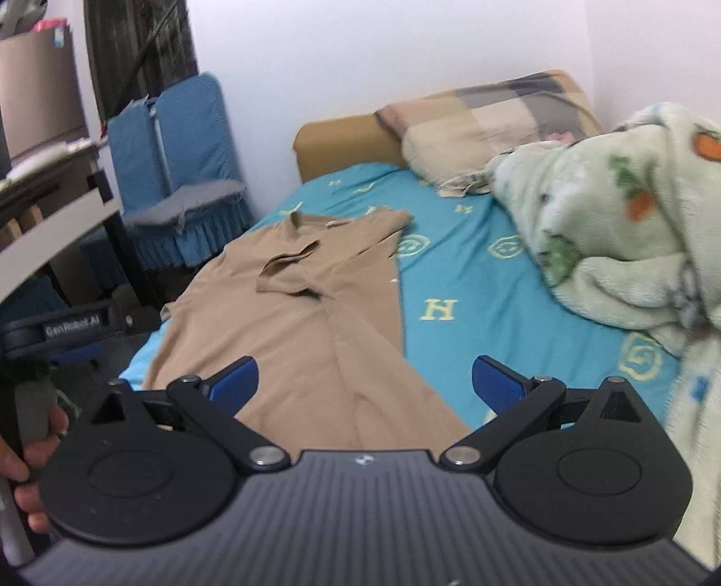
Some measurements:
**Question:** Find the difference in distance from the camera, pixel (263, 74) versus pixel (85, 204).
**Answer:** approx. 18.5 in

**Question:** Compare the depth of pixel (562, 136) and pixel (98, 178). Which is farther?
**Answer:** pixel (562, 136)

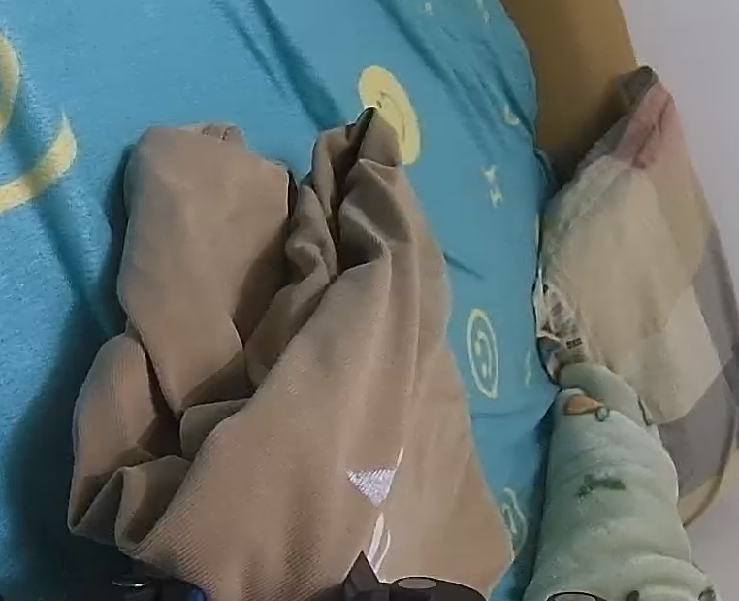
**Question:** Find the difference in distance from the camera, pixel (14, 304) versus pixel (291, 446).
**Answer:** approx. 0.9 in

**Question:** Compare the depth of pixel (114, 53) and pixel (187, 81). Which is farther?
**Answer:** pixel (187, 81)

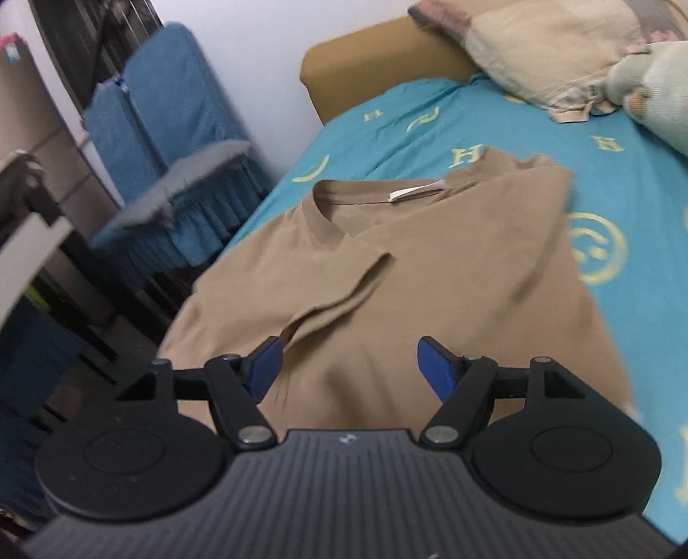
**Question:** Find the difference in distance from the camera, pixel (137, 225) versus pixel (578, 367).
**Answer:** approx. 23.6 in

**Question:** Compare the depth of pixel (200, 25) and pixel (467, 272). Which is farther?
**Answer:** pixel (200, 25)

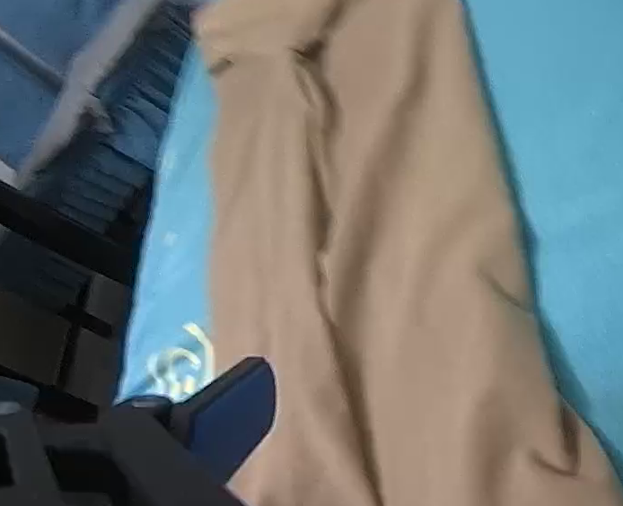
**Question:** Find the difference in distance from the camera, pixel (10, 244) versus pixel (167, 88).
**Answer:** approx. 8.4 in

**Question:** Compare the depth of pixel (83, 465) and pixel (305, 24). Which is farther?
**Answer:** pixel (305, 24)

